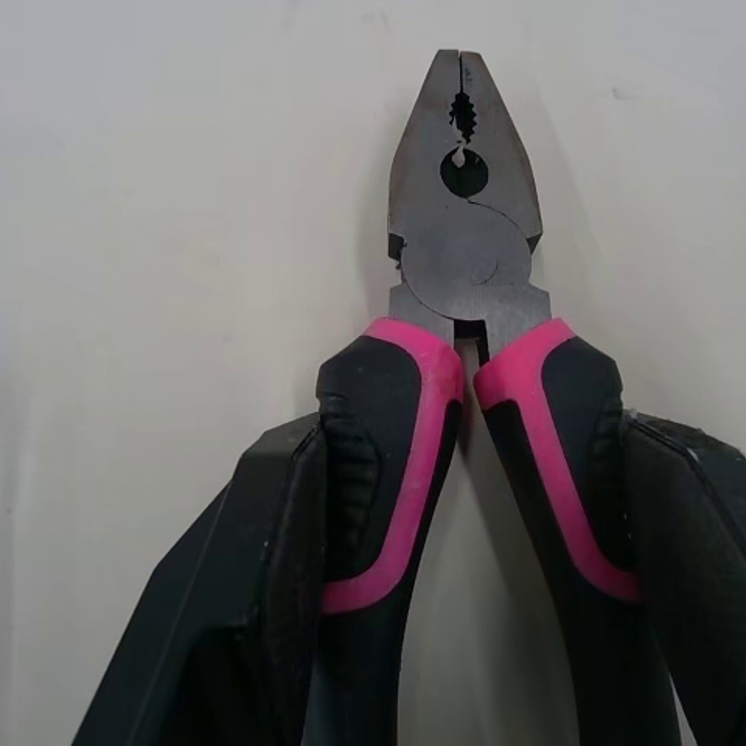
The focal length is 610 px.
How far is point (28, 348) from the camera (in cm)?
10.5
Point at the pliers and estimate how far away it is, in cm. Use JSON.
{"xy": [467, 229], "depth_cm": 10.6}
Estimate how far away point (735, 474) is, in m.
0.072
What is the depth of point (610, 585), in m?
0.080
